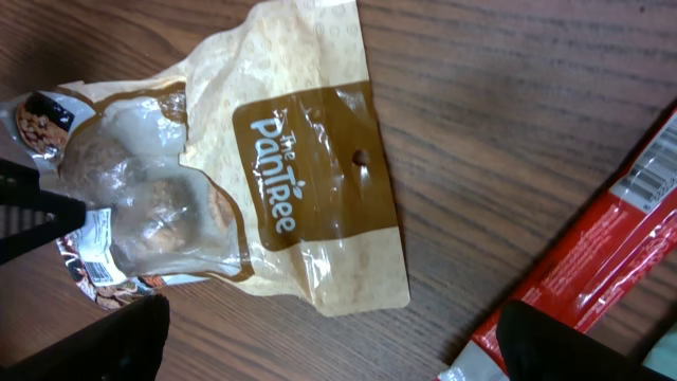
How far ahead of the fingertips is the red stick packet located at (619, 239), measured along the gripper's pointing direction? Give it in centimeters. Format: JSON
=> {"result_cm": 3.6}
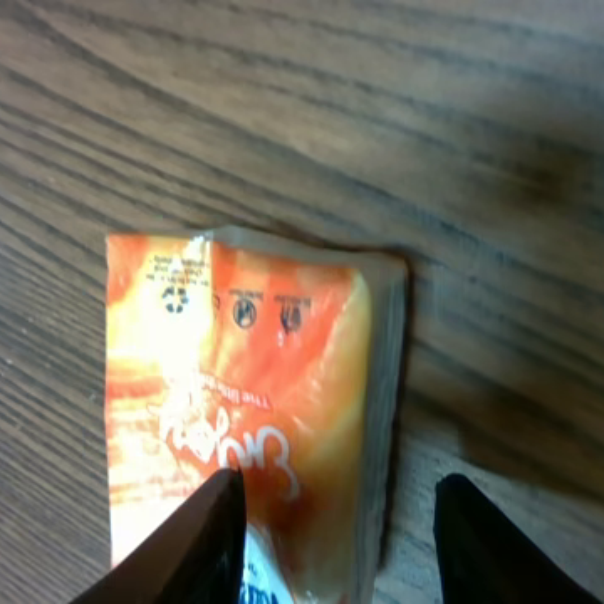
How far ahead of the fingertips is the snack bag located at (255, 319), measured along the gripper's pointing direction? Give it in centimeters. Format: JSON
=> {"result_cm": 1.5}
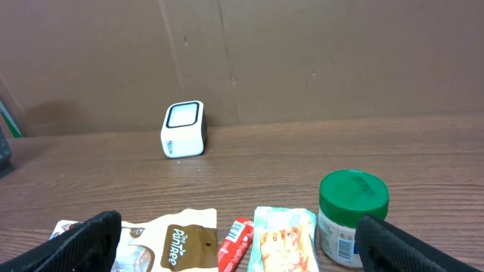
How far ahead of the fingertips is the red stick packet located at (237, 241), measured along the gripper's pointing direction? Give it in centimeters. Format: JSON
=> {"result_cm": 15.1}
